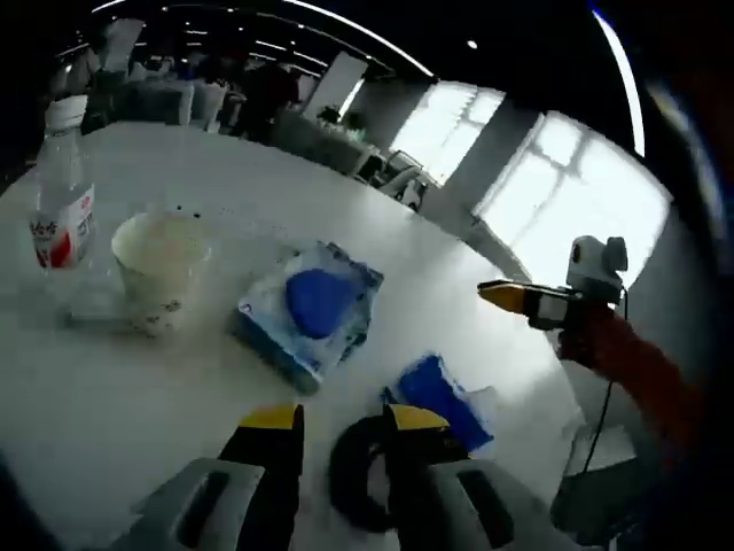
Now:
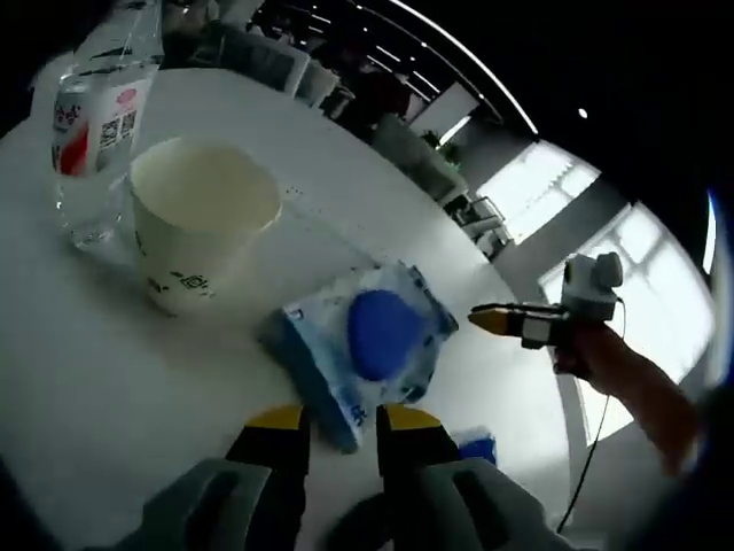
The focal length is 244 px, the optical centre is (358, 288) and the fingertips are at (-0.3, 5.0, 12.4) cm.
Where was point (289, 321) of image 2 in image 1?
[244, 314]
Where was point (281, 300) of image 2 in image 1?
[234, 300]
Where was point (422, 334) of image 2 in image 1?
[353, 292]
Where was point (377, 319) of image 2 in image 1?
[310, 293]
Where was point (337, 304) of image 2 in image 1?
[273, 293]
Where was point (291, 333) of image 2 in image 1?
[248, 322]
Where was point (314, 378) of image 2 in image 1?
[274, 348]
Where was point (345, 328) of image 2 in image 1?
[286, 307]
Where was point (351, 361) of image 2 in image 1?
[298, 328]
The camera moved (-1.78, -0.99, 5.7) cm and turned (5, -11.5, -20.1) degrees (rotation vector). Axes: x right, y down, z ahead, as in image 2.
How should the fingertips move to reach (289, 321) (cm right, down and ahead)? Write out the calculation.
In image 1: (244, 314)
Lens distortion: too large to triangulate
Estimated depth ≈ 15.5 cm
Right of the camera ≈ -4.5 cm
Down from the camera ≈ 2.2 cm
From the fingertips = (right, down, depth) − fingertips = (-4.5, 2.2, 15.5) − (-0.3, 5.0, 12.4) = (-4.2, -2.8, 3.1) cm
If I closed now, would that point be between the fingertips? no
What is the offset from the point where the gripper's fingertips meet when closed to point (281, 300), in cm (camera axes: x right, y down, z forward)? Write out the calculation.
In image 1: (234, 300)
Lens distortion: too large to triangulate
Estimated depth ≈ 17.5 cm
Right of the camera ≈ -5.7 cm
Down from the camera ≈ 0.8 cm
From the fingertips = (right, down, depth) − fingertips = (-5.7, 0.8, 17.5) − (-0.3, 5.0, 12.4) = (-5.4, -4.2, 5.1) cm
If I closed now, would that point be between the fingertips? no
